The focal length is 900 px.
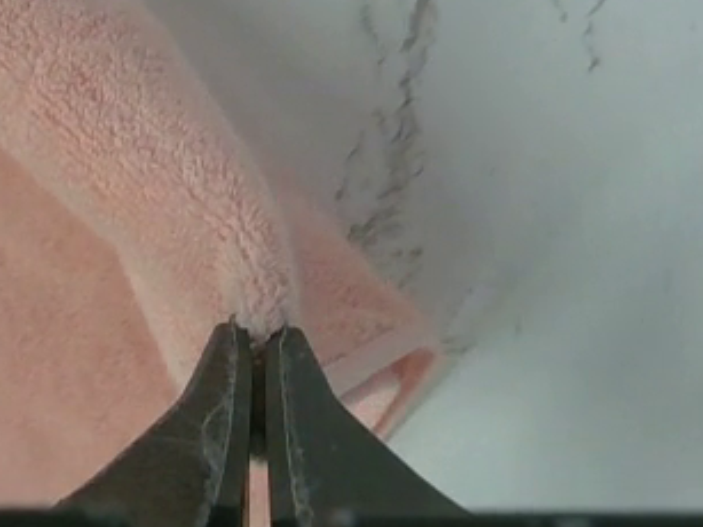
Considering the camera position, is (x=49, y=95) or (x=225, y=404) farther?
(x=49, y=95)

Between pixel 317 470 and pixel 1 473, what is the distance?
0.703ft

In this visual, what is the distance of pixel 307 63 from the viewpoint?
268 millimetres

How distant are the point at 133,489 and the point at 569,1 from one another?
0.216 m

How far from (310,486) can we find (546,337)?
186 millimetres

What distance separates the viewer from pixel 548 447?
26.1 centimetres

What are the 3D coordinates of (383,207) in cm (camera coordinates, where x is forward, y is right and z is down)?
(26.6, 0.9, -1.7)

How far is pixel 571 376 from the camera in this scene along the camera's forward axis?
10.24 inches

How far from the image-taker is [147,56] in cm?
18.4

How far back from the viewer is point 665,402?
25.7 cm

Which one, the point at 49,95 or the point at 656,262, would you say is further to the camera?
the point at 656,262

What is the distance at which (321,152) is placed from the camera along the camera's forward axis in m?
0.267

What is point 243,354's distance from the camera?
0.430ft

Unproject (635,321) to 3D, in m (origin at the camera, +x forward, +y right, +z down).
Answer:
(0.258, 0.079, 0.016)

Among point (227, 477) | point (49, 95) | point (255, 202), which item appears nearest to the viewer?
point (227, 477)

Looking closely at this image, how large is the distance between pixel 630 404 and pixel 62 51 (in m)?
0.178

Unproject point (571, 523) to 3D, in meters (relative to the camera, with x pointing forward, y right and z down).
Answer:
(0.036, 0.008, 0.010)

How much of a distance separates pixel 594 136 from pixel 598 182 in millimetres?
13

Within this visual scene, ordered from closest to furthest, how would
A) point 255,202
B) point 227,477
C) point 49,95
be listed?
point 227,477
point 255,202
point 49,95

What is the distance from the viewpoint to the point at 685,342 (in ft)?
0.840

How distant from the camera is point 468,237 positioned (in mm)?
263

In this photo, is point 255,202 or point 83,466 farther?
point 83,466

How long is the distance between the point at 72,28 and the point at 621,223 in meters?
0.158
